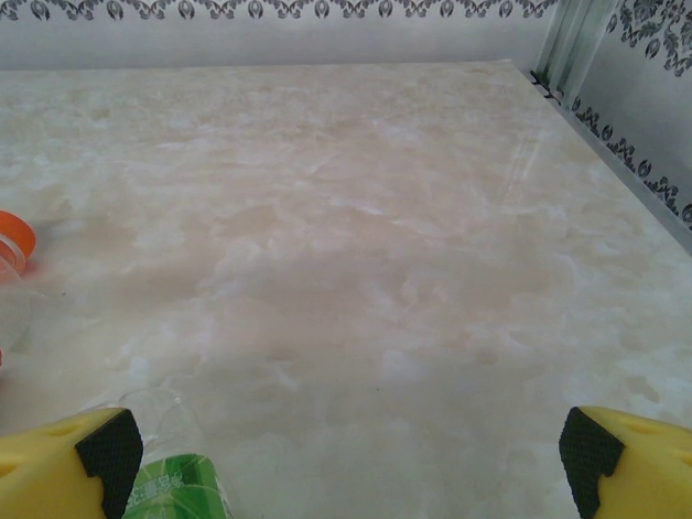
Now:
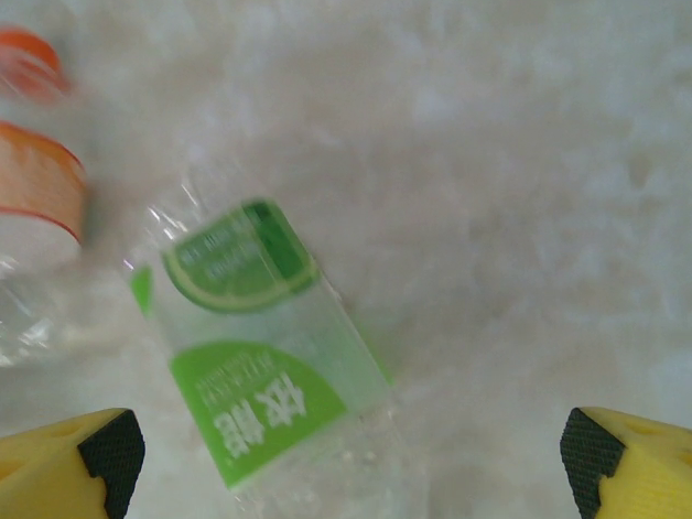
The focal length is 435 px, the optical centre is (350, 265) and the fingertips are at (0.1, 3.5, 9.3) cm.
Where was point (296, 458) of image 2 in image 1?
out of view
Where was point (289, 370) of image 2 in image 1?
out of view
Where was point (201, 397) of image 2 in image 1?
out of view
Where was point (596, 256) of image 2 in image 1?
out of view
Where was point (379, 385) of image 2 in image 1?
out of view
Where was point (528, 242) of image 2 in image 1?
out of view
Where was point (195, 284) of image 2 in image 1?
out of view
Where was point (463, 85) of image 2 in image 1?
[430, 351]
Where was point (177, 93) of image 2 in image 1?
[143, 301]
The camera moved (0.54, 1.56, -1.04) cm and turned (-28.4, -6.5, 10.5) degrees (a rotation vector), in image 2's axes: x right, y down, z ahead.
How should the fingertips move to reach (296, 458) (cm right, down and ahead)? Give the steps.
Same point in image 1: out of view, so can't triangulate
Depth: about 11.8 cm
Right of the camera = (x - centre x) * depth / focal length = (296 - 350) * 11.8 / 435 = -1.5 cm
Down from the camera = (y - centre y) * depth / focal length = (458 - 265) * 11.8 / 435 = 5.2 cm
Offset = (right, down, depth) - fingertips = (-1.5, 5.2, 11.8) - (0.1, 3.5, 9.3) = (-1.6, 1.7, 2.5) cm
If I closed now, would that point be between the fingertips? no
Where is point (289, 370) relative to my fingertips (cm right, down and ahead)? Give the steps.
Same point in image 1: out of view, so can't triangulate
Depth: about 12.2 cm
Right of the camera = (x - centre x) * depth / focal length = (289 - 350) * 12.2 / 435 = -1.7 cm
Down from the camera = (y - centre y) * depth / focal length = (370 - 265) * 12.2 / 435 = 2.9 cm
Offset = (right, down, depth) - fingertips = (-1.7, 2.9, 12.2) - (0.1, 3.5, 9.3) = (-1.8, -0.6, 2.9) cm
If I closed now, would that point be between the fingertips? no
